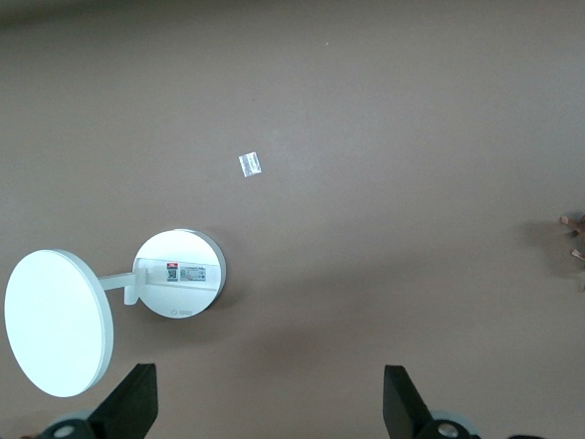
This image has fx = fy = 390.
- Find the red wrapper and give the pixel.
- no red wrapper visible
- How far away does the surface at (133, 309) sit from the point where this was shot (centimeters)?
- 54.6 centimetres
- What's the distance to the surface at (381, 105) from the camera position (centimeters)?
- 53.1 centimetres
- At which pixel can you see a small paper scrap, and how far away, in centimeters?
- (250, 164), 53.7 centimetres
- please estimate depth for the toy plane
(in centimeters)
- toy plane not found
